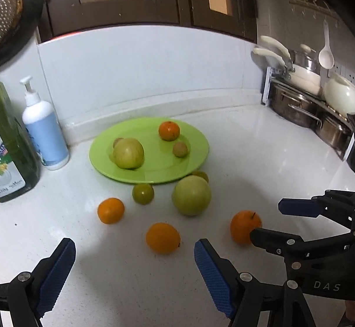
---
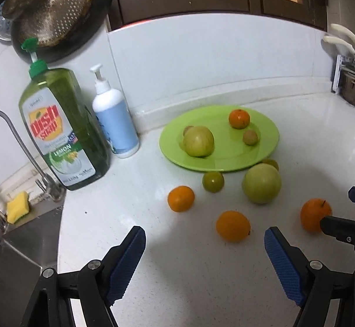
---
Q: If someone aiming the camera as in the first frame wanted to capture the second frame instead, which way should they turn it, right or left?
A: left
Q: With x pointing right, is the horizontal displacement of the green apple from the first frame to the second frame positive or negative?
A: positive
